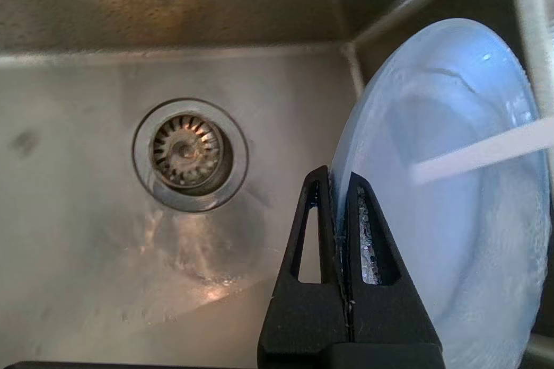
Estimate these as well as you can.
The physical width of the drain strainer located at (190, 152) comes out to 0.113 meters.
